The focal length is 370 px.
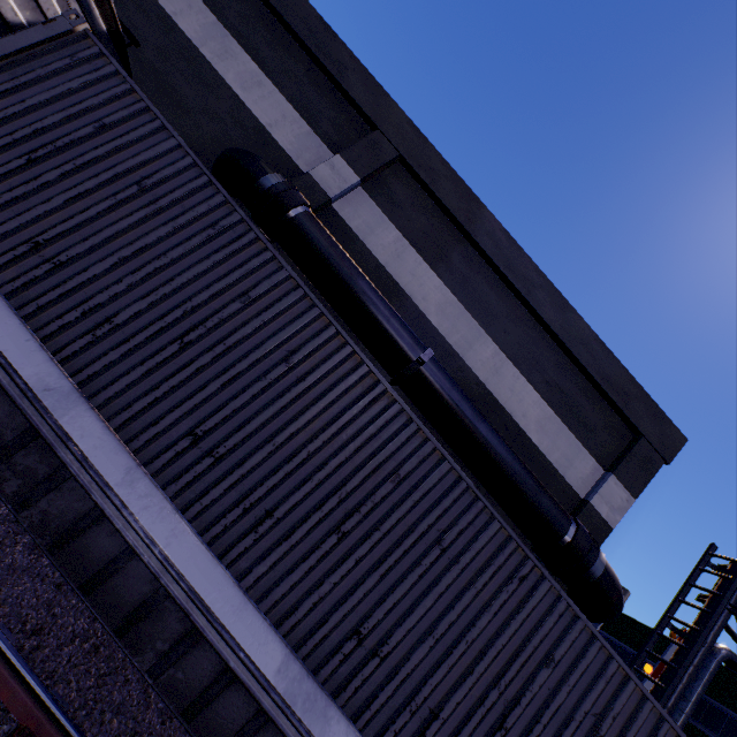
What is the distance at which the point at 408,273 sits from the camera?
9.74 m

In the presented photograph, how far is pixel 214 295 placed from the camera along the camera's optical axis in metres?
3.95

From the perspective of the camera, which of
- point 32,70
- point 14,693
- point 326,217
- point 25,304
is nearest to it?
point 14,693

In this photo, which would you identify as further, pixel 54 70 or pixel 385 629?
pixel 54 70

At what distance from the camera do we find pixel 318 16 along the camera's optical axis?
10.5 m

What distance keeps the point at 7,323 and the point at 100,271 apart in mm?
911

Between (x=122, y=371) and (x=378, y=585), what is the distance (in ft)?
10.9

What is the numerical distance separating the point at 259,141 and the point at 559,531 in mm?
11697

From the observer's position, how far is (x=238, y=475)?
364cm

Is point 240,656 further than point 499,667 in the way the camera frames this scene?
No

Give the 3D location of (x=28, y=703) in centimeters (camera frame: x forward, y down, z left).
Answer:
(293, 266, 271)

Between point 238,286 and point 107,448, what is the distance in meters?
2.01

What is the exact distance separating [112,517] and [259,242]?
3.06 m

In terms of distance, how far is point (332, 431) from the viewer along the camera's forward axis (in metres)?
3.90

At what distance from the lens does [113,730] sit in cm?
349

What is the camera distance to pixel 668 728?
13.0 feet

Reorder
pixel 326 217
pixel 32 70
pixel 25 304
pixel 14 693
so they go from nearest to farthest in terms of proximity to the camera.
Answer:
pixel 14 693, pixel 25 304, pixel 32 70, pixel 326 217

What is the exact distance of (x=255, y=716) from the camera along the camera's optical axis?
3.20 metres

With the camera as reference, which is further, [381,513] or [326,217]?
[326,217]

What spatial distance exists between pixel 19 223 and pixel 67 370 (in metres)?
1.59

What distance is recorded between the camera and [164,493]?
346 cm

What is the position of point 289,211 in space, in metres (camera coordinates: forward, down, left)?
(7.77, -3.31, 1.66)

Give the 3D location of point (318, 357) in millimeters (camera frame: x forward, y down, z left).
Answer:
(4051, -120, 551)
